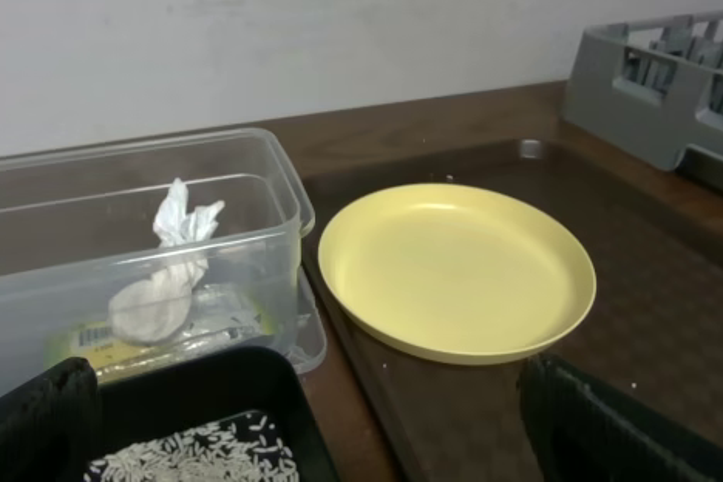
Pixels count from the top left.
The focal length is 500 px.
Does aligning the hand with the brown tray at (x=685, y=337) involve moving right? Yep
how far sideways is the yellow plate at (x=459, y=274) from the tool tip
[inches] Round it. Just about 4 inches to the right.
Camera distance of the yellow plate, in inches? Round it. I'd say 14 inches.
